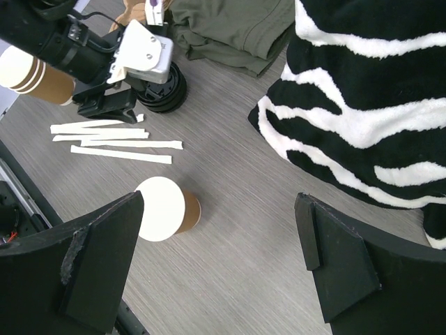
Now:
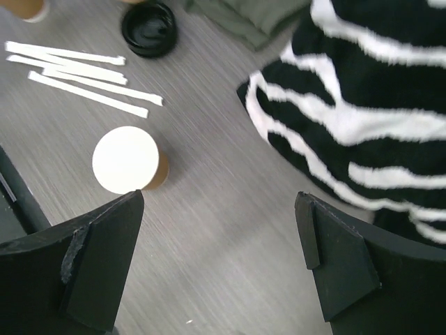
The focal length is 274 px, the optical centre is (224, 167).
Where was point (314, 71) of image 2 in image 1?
[312, 82]
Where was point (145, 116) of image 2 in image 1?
[170, 162]
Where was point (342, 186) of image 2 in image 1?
[376, 190]
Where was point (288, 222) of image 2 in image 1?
hidden
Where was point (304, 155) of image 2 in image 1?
[327, 167]
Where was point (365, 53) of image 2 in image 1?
[355, 53]
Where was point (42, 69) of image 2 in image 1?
[79, 141]
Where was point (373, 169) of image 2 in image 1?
[400, 168]
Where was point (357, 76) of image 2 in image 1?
[354, 79]
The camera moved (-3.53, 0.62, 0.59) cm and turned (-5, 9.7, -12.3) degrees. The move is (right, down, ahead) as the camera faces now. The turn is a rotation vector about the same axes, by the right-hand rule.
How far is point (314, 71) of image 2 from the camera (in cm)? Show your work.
In image 1: (312, 82)
Lens distortion: small
Corrected for the turn = (312, 82) rotated by (5, -9.7, 12.3) degrees = (283, 75)
Disparity in x = 283 - 314 = -31 px
Pixels from centre = 283 - 224 = 59 px
Depth = (focal length * move right - pixels from centre * move ahead) / disparity = (274 * (-3.53) - 59 * 0.59) / (-31) = (-967.22 - 34.81) / (-31) = -1002.03 / (-31) = 32.3 cm
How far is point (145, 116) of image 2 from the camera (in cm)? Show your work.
In image 1: (170, 162)
Lens distortion: small
Corrected for the turn = (170, 162) rotated by (5, -9.7, 12.3) degrees = (125, 120)
Disparity in x = 125 - 145 = -20 px
Pixels from centre = 125 - 224 = -99 px
Depth = (focal length * move right - pixels from centre * move ahead) / disparity = (274 * (-3.53) - (-99) * 0.59) / (-20) = (-967.22 - (-58.41)) / (-20) = -908.81 / (-20) = 45.4 cm
